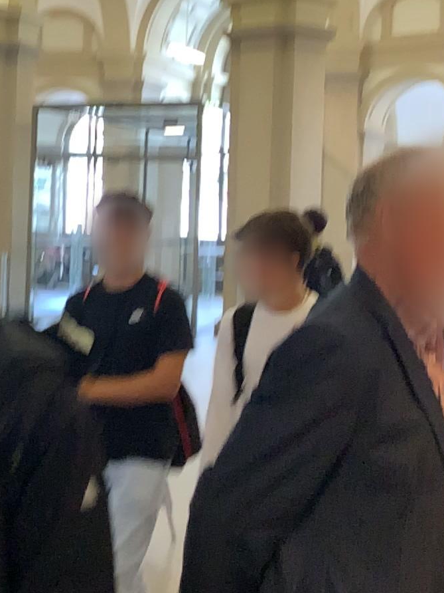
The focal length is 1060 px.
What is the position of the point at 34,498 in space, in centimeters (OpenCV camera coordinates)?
(-24, 26, 138)

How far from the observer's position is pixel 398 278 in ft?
5.69

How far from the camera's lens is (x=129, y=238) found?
350 centimetres

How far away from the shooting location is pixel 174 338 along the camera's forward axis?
11.5ft

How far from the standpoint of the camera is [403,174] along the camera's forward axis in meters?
1.73

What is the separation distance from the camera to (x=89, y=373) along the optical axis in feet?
11.4

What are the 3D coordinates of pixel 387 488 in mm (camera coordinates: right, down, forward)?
(247, 284, 1657)

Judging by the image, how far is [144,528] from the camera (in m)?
3.62

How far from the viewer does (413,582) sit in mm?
1647

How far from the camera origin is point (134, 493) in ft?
11.6

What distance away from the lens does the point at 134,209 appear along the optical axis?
11.5ft
